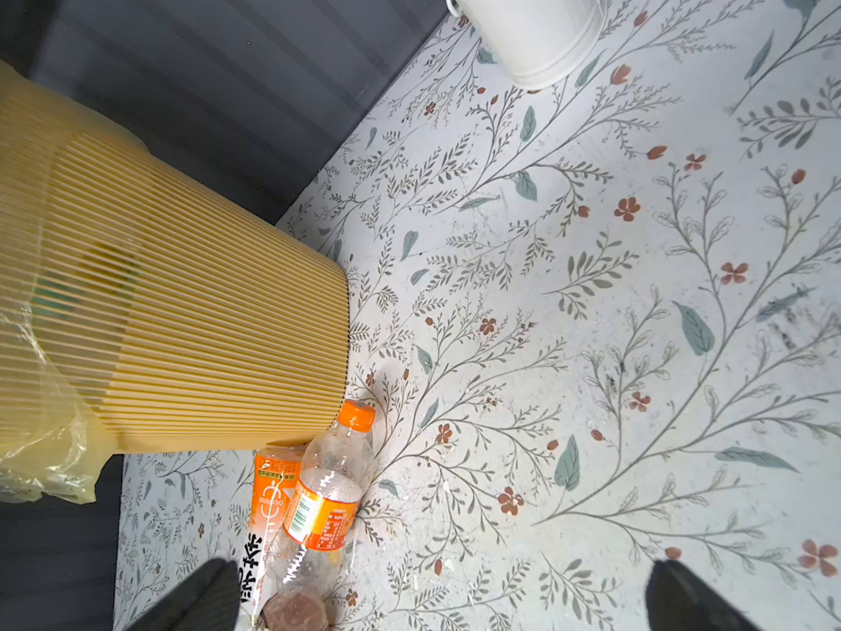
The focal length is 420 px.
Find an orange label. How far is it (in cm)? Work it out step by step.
Location: (318, 519)
Edges: (289, 508), (347, 530)
Span in the image = √((347 - 289)² + (530 - 508)²) = 62 px
True span ≈ 5.1 cm
Depth = focal length × true span / span in the image = 420 × 5.1 / 62 = 34.5 cm
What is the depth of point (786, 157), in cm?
23.9
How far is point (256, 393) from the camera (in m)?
0.36
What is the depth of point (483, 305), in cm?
35.0
